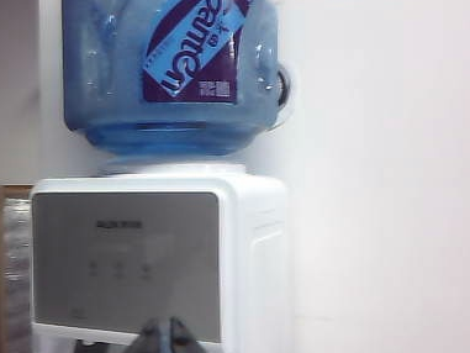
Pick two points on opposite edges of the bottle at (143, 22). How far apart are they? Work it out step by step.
Real span: about 25.0 cm
Edges: (63, 24), (275, 21)
Span in the image = sqrt((275 - 63)^2 + (24 - 21)^2) = 212 px
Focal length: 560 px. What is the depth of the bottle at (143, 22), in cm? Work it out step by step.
Distance = focal length * real span / span in the image = 560 * 25.0 / 212 = 66.0 cm
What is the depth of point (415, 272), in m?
0.74
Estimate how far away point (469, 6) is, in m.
0.72
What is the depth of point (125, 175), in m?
0.65
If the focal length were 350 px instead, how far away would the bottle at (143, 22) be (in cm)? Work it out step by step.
Distance = focal length * real span / span in the image = 350 * 25.0 / 212 = 41.3 cm
